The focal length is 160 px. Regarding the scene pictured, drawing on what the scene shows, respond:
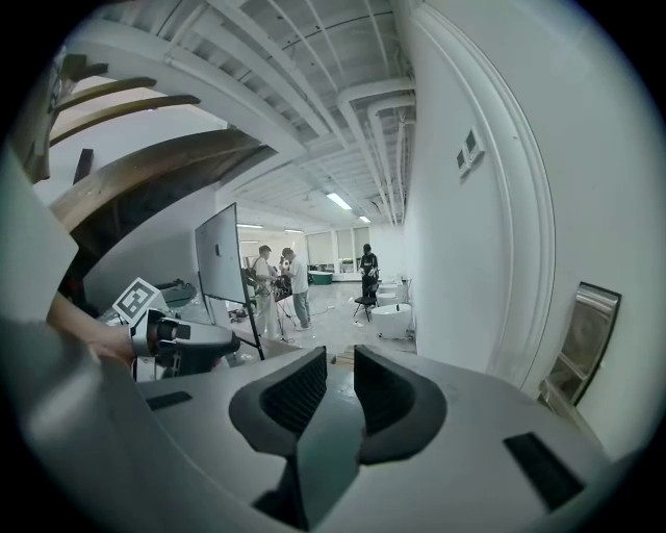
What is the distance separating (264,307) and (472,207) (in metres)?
2.828

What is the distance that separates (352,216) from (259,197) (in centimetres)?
239.7

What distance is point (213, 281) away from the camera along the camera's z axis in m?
1.539

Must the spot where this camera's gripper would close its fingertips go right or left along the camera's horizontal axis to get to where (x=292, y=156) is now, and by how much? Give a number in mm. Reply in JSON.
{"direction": "left", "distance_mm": 493}

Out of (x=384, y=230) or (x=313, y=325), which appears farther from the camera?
(x=384, y=230)

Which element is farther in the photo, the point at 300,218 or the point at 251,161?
the point at 300,218

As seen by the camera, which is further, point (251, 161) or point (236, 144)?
point (251, 161)

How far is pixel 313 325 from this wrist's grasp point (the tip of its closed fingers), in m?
3.365

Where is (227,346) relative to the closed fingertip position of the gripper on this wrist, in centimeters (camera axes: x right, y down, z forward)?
(-13.3, 4.6, 6.0)

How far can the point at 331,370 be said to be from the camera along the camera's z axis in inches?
59.76

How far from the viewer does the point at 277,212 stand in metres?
3.787

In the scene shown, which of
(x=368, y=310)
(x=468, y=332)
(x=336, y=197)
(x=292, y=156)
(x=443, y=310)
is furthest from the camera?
(x=368, y=310)

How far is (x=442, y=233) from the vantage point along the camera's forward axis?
2.714ft

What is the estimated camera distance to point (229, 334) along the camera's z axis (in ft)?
0.582

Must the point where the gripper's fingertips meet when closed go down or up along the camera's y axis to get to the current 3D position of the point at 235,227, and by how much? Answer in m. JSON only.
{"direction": "up", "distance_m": 0.413}

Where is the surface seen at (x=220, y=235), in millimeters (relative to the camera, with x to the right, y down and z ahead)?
(-1156, -333, 1338)

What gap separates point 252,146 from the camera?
112.6 cm

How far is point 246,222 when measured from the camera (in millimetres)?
3877

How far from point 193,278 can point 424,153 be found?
9.597ft

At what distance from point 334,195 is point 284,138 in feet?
5.199

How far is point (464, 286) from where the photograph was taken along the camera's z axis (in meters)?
0.533

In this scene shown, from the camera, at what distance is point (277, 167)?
1707mm

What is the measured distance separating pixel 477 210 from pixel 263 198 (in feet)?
12.150

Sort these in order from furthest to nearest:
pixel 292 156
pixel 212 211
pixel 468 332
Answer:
pixel 212 211
pixel 292 156
pixel 468 332

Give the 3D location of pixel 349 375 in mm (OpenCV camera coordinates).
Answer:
(131, 1081, 1418)

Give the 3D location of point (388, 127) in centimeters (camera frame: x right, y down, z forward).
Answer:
(50.3, -136.0, 116.0)

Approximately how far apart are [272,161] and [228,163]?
54.2 centimetres
